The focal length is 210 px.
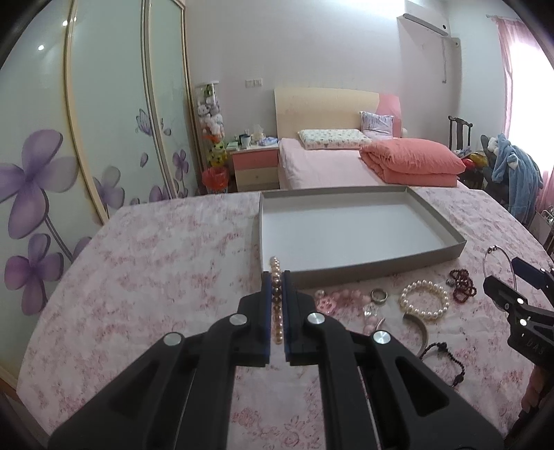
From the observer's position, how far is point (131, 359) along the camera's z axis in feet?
0.532

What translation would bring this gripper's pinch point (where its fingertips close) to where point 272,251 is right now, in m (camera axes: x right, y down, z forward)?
(-0.005, 0.002, 0.177)

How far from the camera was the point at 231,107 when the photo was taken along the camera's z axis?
1.952 m

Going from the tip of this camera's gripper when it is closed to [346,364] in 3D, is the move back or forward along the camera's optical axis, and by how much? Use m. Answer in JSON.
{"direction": "back", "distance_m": 0.081}

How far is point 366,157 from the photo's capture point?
1468 mm

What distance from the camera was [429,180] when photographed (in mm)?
1125

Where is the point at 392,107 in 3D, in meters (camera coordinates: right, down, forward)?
(1.352, -1.369, 1.919)

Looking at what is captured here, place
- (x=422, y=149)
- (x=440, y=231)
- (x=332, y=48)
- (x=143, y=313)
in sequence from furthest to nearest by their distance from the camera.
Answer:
(x=332, y=48), (x=422, y=149), (x=440, y=231), (x=143, y=313)

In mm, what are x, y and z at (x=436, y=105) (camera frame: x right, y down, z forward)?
(2169, -1623, 1905)

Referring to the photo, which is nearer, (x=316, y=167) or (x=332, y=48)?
(x=316, y=167)

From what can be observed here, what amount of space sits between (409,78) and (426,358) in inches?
114.84

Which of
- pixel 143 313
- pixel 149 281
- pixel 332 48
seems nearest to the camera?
pixel 143 313

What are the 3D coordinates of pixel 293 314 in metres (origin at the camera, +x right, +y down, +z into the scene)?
(0.007, 0.035, 0.078)

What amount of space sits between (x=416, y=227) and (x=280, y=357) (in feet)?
1.050

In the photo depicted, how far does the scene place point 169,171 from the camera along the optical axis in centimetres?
144.5

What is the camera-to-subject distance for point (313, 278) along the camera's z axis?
239mm

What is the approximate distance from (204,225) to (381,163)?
1286 mm

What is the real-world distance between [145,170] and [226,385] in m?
1.451

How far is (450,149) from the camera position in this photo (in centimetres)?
178.8

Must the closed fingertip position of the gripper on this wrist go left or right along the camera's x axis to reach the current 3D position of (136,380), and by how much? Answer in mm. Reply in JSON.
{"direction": "left", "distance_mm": 40}

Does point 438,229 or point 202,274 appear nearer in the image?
point 202,274

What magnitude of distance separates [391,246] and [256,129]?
6.922 feet

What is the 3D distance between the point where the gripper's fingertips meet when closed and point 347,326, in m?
0.127

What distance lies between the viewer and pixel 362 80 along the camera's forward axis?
1.816 meters

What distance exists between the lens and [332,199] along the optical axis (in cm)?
40.6

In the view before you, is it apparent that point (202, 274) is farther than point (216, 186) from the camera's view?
No

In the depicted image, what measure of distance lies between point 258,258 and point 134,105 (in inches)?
52.43
